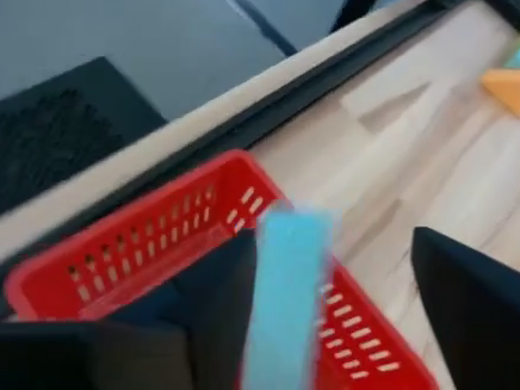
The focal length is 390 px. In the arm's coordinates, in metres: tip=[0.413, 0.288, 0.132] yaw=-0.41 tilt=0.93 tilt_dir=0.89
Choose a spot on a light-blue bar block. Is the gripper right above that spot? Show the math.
Light-blue bar block: at (289, 289)
Where the gripper would land: (273, 298)
Error right in the image ≈ 0.006 m
Error up in the image ≈ 0.004 m
Image right, in the arm's axes = (cos(yaw), sin(yaw)) = (cos(-0.41), sin(-0.41)) = (0.917, -0.399)
Image up, in the arm's axes = (-sin(yaw), cos(yaw)) = (0.399, 0.917)
Move = error right · image right + error up · image up = 0.006 · (0.917, -0.399) + 0.004 · (0.399, 0.917) = (0.007, 0.001) m
New position = tip + move = (0.413, 0.288) + (0.007, 0.001) = (0.420, 0.289) m
Length of the move = √(0.007² + 0.001²) = 0.007 m
Lined up (within 0.02 m)? 0.007 < 0.02, so yes
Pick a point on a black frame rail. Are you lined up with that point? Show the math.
Black frame rail: at (308, 78)
Where the gripper would land: (273, 298)
Error right in the image ≈ 0.031 m
Error up in the image ≈ 0.168 m
Image right, in the arm's axes = (cos(yaw), sin(yaw)) = (cos(-0.41), sin(-0.41)) = (0.917, -0.399)
Image up, in the arm's axes = (-sin(yaw), cos(yaw)) = (0.399, 0.917)
Move = error right · image right + error up · image up = 0.031 · (0.917, -0.399) + 0.168 · (0.399, 0.917) = (0.095, 0.142) m
New position = tip + move = (0.413, 0.288) + (0.095, 0.142) = (0.508, 0.430) m
Length of the move = √(0.095² + 0.142²) = 0.171 m
Lined up (within 0.02 m)? 0.171 ≥ 0.02, so no
